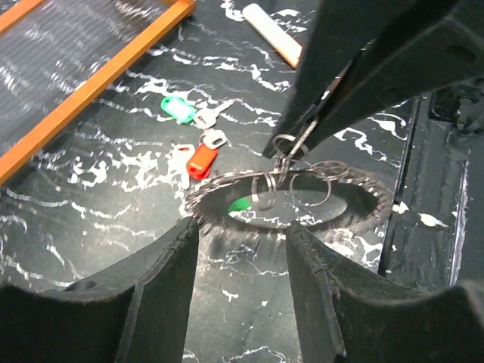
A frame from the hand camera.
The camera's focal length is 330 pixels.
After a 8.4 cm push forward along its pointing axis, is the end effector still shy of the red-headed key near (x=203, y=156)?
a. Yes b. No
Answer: a
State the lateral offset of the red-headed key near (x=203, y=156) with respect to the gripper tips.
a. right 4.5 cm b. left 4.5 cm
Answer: b
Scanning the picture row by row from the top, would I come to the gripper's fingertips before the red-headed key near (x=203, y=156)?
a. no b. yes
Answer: a
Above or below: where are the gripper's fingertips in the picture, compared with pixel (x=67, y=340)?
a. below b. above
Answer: b
